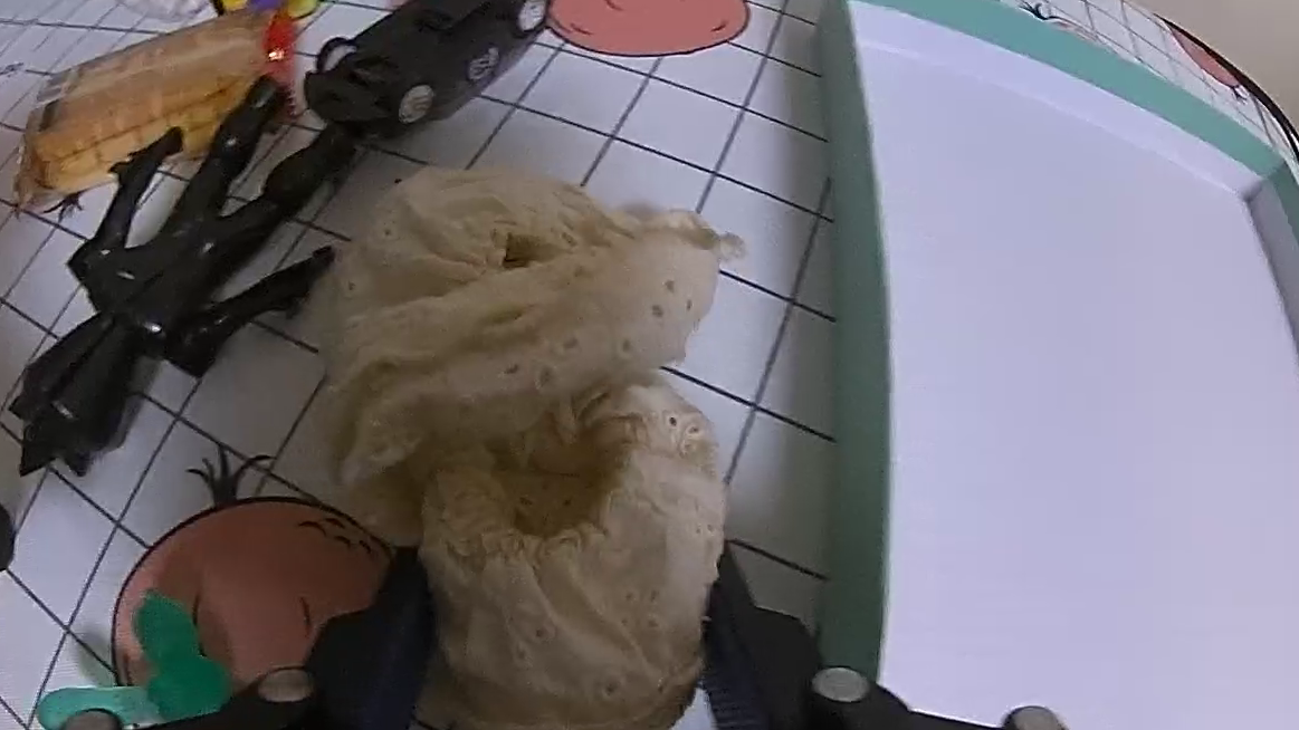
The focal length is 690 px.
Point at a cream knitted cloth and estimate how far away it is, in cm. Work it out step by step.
Location: (500, 322)
Endpoints: (340, 473), (723, 491)
Size in pixels = √((723 - 340)² + (491 - 473)²) = 383 px
Real size ≈ 6.0 cm
Depth = focal length × real size / size in pixels = 690 × 6.0 / 383 = 10.8 cm
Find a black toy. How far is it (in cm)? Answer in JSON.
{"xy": [451, 39], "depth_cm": 16.2}
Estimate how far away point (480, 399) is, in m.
0.100
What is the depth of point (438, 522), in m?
0.101
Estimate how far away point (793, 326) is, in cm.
15.3
